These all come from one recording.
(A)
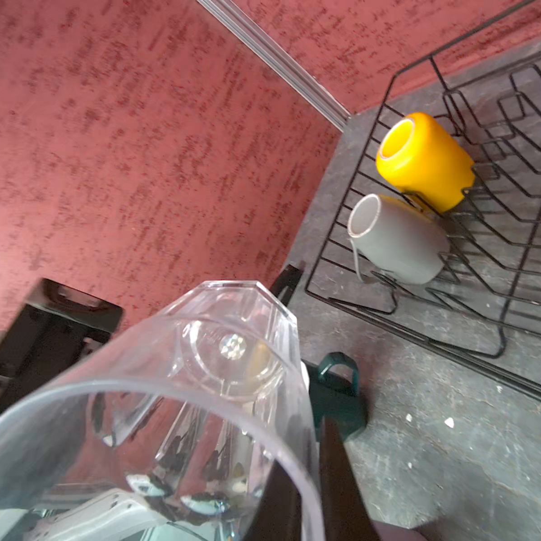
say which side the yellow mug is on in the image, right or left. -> Right.
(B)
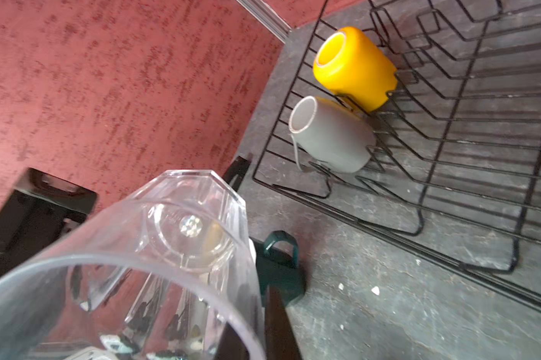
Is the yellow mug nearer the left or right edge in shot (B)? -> Right.
